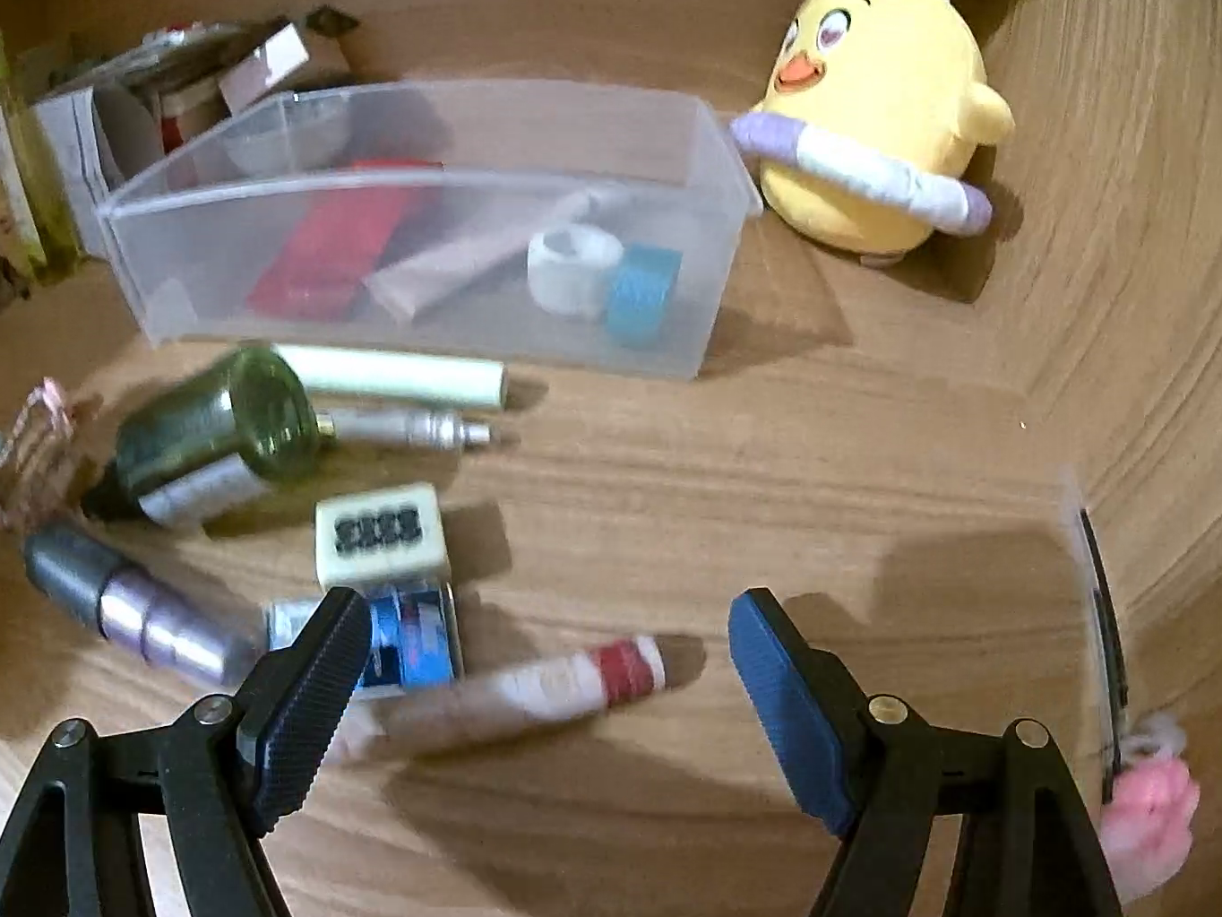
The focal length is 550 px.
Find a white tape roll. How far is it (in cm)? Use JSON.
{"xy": [573, 263], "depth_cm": 16.9}
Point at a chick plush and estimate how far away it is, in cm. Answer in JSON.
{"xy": [877, 76], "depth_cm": 18.4}
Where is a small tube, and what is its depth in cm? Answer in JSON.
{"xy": [554, 691], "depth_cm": 11.1}
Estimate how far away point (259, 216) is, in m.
0.163
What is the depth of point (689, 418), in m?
0.187
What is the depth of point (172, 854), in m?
0.086
